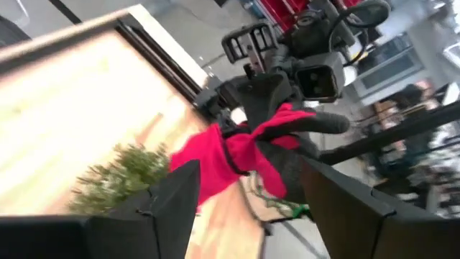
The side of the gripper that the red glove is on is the right.
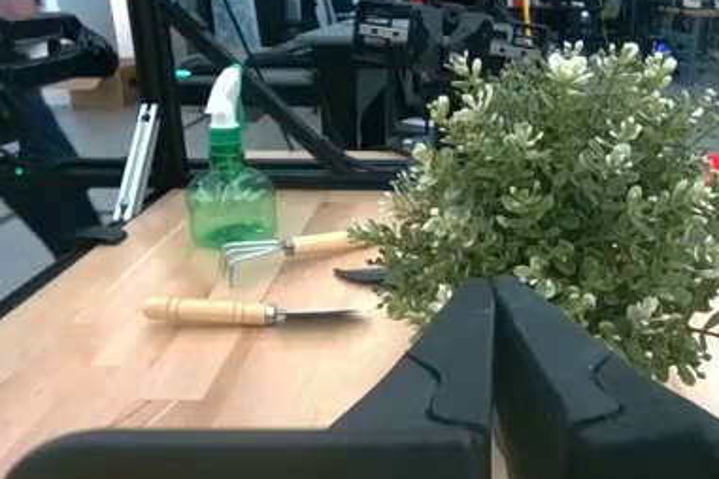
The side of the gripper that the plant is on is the right.
